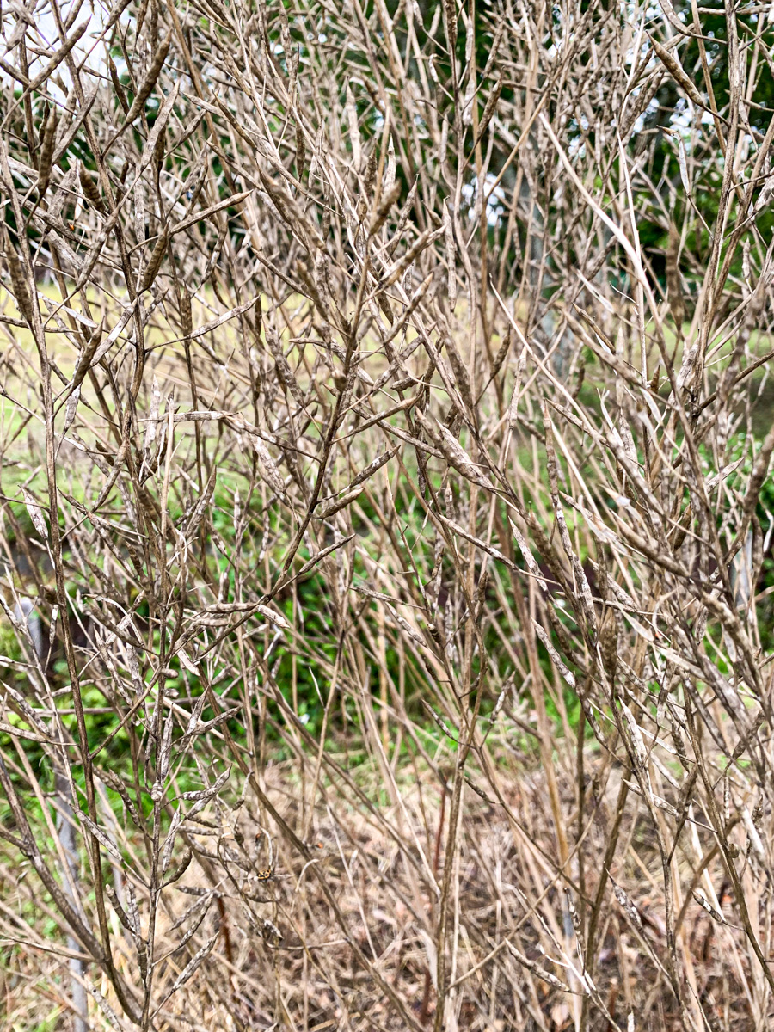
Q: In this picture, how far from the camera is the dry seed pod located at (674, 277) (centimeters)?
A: 50.8
